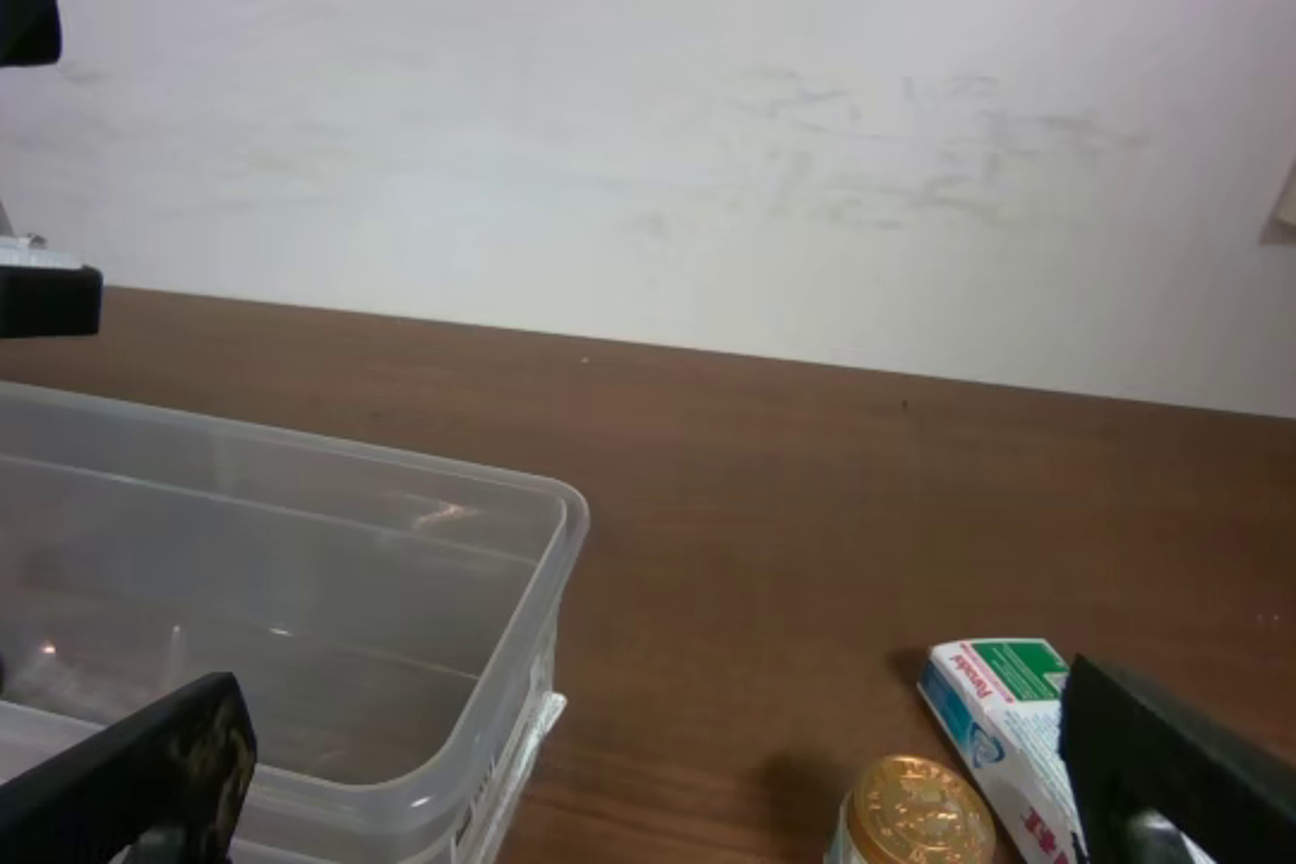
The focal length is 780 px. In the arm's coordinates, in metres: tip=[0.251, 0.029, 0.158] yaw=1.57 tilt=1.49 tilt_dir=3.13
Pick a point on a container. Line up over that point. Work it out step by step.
Container: pixel (190, 543)
Where the gripper would land: below the picture
Gap right in the picture ≈ -0.173 m
Gap up in the picture ≈ 0.190 m
Picture right, in the arm's axes = (cos(yaw), sin(yaw)) = (cos(1.57), sin(1.57)) = (0.001, 1.000)
Picture up, in the arm's axes = (-sin(yaw), cos(yaw)) = (-1.000, 0.001)
Move = gap right · picture right + gap up · picture up = -0.173 · (0.001, 1.000) + 0.190 · (-1.000, 0.001) = (-0.190, -0.173) m
New position = tip + move = (0.251, 0.029) + (-0.190, -0.173) = (0.061, -0.144) m
Length of the move = √((-0.190)² + (-0.173)²) = 0.257 m
Lined up to begin with (within 0.02 m)? 0.257 ≥ 0.02, so no
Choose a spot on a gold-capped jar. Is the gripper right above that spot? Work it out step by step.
Gold-capped jar: pixel (915, 819)
Where the gripper would land: below the picture
Gap right in the picture ≈ 0.090 m
Gap up in the picture ≈ 0.072 m
Picture right, in the arm's axes = (cos(yaw), sin(yaw)) = (cos(1.57), sin(1.57)) = (0.001, 1.000)
Picture up, in the arm's axes = (-sin(yaw), cos(yaw)) = (-1.000, 0.001)
Move = gap right · picture right + gap up · picture up = 0.090 · (0.001, 1.000) + 0.072 · (-1.000, 0.001) = (-0.072, 0.090) m
New position = tip + move = (0.251, 0.029) + (-0.072, 0.090) = (0.179, 0.119) m
Length of the move = √((-0.072)² + 0.090²) = 0.115 m
Lined up (within 0.02 m)? 0.115 ≥ 0.02, so no
